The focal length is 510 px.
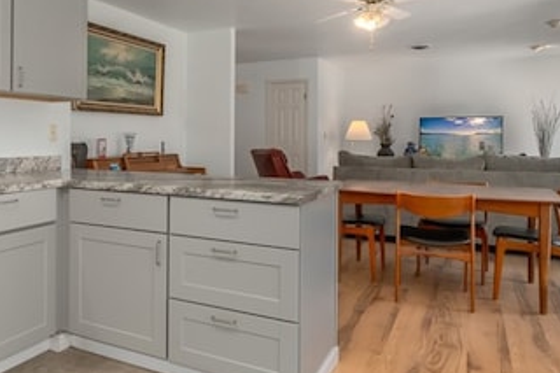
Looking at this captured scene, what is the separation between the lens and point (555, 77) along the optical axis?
8421 mm

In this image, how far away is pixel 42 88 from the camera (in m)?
2.54

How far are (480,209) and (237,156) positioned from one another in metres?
5.29

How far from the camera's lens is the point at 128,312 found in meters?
2.50

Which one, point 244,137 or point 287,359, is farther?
point 244,137

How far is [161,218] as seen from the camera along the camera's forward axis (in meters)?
2.38

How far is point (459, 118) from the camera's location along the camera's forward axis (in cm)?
876

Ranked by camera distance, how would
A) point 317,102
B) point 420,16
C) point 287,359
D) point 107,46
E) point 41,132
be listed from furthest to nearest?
point 317,102 → point 420,16 → point 107,46 → point 41,132 → point 287,359

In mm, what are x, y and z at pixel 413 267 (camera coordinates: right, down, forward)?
(1106, 666, 4865)

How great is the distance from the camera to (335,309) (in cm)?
273

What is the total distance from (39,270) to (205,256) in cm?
87

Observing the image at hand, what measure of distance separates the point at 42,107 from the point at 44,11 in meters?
0.81

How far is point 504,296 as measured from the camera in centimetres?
407

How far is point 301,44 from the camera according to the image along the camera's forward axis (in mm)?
6760

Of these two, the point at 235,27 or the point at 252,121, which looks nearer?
the point at 235,27

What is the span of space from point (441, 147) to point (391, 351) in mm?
6318

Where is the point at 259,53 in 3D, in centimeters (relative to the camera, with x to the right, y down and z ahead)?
(-32, -196, 738)

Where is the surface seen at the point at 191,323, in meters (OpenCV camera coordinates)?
(-0.42, 0.61, 2.38)

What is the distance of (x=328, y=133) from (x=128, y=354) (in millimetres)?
6615

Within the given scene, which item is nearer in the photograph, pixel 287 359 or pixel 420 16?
pixel 287 359

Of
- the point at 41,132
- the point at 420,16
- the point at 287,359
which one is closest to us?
the point at 287,359

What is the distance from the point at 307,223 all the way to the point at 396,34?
4585 mm

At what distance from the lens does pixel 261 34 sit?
591cm
